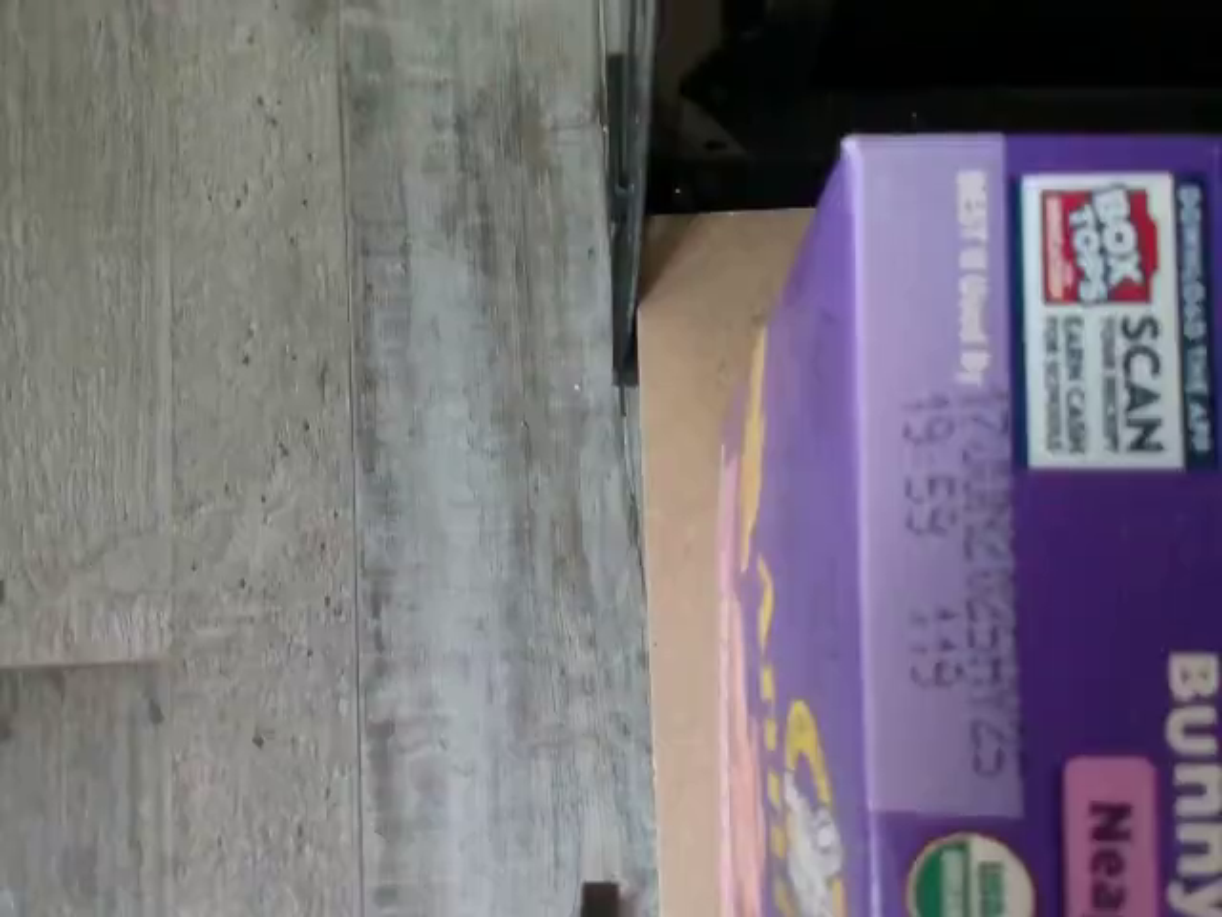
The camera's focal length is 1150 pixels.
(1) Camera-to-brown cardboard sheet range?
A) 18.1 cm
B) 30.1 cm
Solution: B) 30.1 cm
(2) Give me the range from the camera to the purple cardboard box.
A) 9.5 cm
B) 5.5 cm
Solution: A) 9.5 cm
